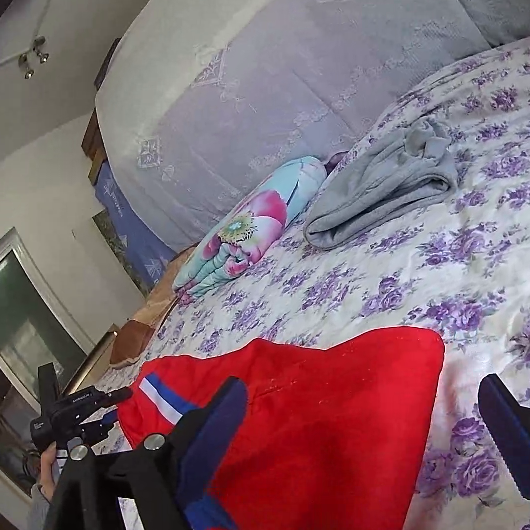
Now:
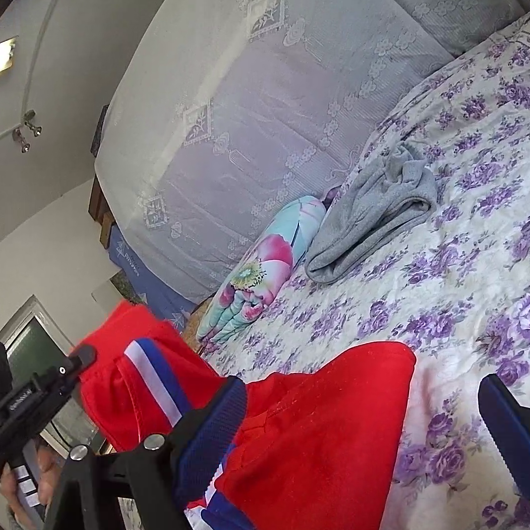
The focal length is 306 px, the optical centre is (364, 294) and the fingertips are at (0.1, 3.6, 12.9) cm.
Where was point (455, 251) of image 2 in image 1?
[481, 239]
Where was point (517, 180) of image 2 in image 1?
out of view
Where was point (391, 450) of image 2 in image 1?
[416, 455]
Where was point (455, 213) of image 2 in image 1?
[480, 200]
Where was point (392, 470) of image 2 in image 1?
[416, 478]
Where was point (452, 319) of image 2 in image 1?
[481, 311]
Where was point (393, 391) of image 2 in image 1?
[422, 387]
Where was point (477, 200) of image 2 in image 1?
[505, 190]
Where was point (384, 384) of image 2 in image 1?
[412, 377]
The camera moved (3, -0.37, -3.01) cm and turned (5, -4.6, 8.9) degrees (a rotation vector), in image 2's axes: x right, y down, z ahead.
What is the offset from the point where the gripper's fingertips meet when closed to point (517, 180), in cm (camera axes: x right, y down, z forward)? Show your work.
Same point in image 1: out of view, so can't triangulate
Estimated depth ≈ 27.7 cm
Right of the camera ≈ 16.2 cm
Down from the camera ≈ -12.0 cm
Offset = (right, down, depth) − fingertips = (16.2, -12.0, 27.7) − (0.1, 3.6, 12.9) = (16.1, -15.6, 14.8) cm
Between the fingers? no
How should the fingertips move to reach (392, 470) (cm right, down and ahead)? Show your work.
Same point in image 1: (416, 478)
Lens distortion: too large to triangulate
Estimated depth ≈ 13.4 cm
Right of the camera ≈ 1.4 cm
Down from the camera ≈ 8.8 cm
Offset = (right, down, depth) − fingertips = (1.4, 8.8, 13.4) − (0.1, 3.6, 12.9) = (1.3, 5.2, 0.5) cm
Between the fingers? no
